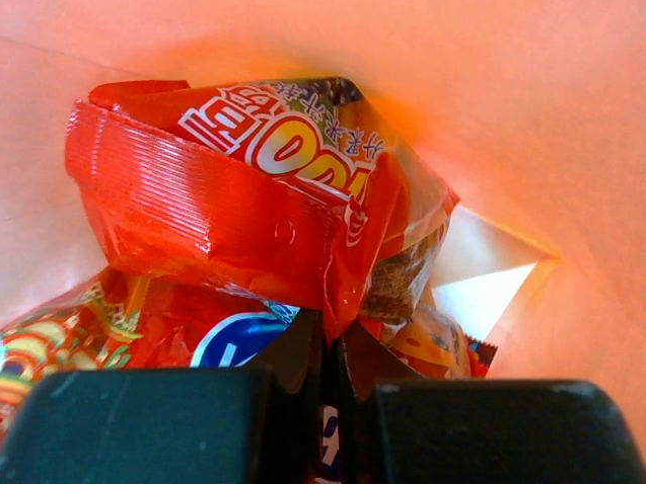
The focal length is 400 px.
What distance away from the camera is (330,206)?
0.118m

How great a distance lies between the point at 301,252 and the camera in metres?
0.118

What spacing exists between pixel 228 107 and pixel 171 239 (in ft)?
0.141

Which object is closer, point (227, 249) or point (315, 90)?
point (227, 249)

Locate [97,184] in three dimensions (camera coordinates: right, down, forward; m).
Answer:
(-0.064, -0.016, 0.113)

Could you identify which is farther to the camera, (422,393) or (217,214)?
(217,214)

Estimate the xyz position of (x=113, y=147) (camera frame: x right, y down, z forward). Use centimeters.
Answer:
(-5.8, -2.6, 11.0)

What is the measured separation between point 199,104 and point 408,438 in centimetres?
11.2

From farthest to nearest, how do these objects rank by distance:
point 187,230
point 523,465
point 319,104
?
point 319,104 > point 187,230 > point 523,465

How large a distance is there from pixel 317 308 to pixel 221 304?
3.4cm

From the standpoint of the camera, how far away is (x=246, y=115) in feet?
0.395

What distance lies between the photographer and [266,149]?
117 millimetres

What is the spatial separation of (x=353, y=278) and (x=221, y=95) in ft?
0.224

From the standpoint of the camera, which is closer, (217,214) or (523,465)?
(523,465)

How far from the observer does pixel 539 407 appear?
0.032m

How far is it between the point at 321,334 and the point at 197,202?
4.9 centimetres

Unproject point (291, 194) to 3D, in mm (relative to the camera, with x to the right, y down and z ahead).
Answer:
(-9, -14, 116)

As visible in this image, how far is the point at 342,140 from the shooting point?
0.131 meters

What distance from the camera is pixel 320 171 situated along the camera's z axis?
12.0cm

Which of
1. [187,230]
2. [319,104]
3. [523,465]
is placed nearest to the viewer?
[523,465]

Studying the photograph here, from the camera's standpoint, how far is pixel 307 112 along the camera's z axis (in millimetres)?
130

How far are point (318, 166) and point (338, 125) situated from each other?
0.023 meters

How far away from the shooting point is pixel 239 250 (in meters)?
0.110
